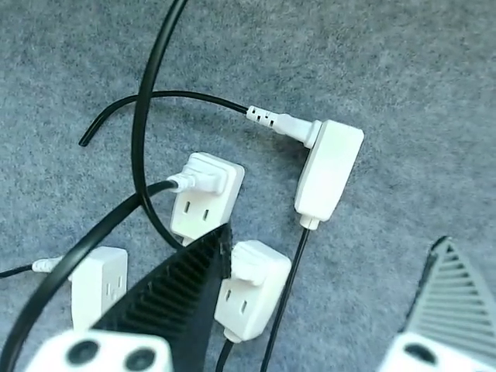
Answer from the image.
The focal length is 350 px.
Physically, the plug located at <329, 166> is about fifty-four millimetres in length.
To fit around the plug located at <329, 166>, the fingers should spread twenty-one millimetres.
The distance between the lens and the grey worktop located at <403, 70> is one hundred eighty-two millimetres.
